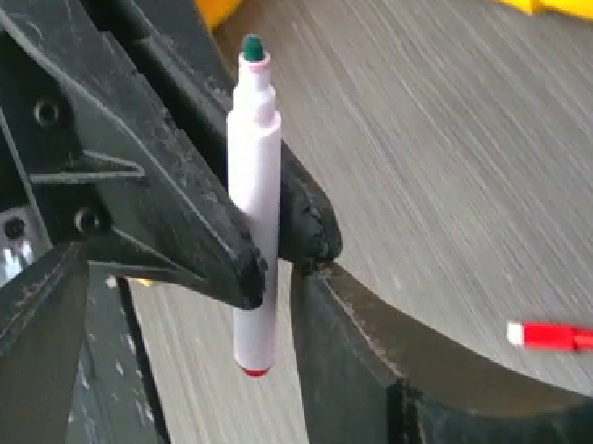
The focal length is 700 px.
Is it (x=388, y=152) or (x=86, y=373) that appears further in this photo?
(x=86, y=373)

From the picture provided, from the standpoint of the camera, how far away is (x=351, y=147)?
46.3 centimetres

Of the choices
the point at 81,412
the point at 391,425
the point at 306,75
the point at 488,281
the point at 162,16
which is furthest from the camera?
the point at 81,412

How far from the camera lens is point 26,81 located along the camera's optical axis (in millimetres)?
165

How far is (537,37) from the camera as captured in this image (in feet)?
1.354

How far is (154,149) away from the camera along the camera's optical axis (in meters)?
0.133

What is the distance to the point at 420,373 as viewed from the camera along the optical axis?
8.2 cm

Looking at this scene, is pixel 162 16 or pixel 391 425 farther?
pixel 162 16

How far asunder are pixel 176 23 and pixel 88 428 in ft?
1.469

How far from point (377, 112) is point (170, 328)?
0.702ft

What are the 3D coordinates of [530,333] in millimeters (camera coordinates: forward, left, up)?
(369, -114, -54)

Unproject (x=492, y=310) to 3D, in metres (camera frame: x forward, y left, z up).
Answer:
(0.392, -0.101, -0.046)

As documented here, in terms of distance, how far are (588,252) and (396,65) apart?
0.165 m

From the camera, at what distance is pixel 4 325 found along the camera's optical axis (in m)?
0.093

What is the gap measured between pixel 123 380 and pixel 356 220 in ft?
0.716

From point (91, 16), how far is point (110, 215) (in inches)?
1.97

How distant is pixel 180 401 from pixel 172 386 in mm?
13

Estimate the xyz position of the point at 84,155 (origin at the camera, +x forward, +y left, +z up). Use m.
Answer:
(0.171, 0.054, 0.017)

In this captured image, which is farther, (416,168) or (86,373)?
(86,373)

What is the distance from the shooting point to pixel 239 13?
54.9 centimetres

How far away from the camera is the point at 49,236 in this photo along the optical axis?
175 millimetres

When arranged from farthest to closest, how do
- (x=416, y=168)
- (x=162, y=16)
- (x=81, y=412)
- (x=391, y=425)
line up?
1. (x=81, y=412)
2. (x=416, y=168)
3. (x=162, y=16)
4. (x=391, y=425)

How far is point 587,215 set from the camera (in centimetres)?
37.7
